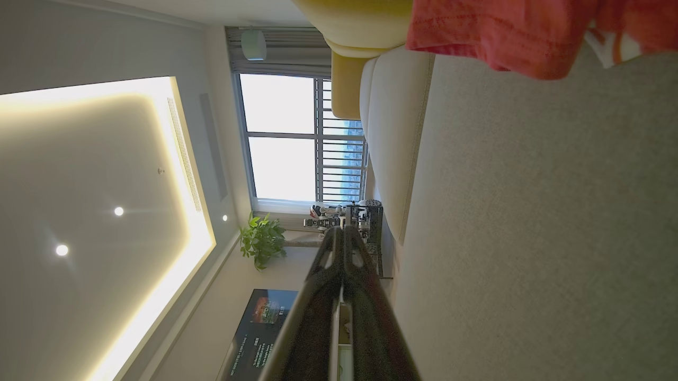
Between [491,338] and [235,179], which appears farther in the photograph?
[235,179]

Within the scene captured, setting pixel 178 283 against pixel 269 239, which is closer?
pixel 178 283

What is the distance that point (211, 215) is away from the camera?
150.65 inches

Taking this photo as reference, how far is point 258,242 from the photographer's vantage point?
384.5 centimetres

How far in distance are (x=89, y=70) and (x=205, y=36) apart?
1.93 meters

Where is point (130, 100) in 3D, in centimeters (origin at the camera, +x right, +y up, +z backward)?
(-195.1, 103.4, -236.4)

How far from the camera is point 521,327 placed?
6.62 inches

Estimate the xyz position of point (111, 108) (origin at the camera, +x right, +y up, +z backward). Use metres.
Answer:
(-1.962, 0.892, -2.173)

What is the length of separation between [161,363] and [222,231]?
202.0 cm

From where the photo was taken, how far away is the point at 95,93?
6.616 feet

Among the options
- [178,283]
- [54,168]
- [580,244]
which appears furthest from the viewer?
[178,283]

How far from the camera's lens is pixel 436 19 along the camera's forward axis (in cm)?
17.5

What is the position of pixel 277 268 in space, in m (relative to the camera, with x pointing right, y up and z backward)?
(-0.906, -0.827, -3.791)

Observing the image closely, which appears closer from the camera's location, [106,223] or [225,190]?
[106,223]

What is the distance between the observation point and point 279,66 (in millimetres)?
3567

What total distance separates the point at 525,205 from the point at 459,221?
0.274ft

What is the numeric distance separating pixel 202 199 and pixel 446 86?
3660mm

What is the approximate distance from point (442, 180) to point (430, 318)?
0.551 ft

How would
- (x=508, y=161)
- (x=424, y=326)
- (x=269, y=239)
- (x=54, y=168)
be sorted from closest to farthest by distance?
1. (x=508, y=161)
2. (x=424, y=326)
3. (x=54, y=168)
4. (x=269, y=239)

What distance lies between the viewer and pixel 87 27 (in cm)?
186.3

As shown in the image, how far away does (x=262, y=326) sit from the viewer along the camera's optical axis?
2.92 metres

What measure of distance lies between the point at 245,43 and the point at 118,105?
5.081ft

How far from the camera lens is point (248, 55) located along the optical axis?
3064mm
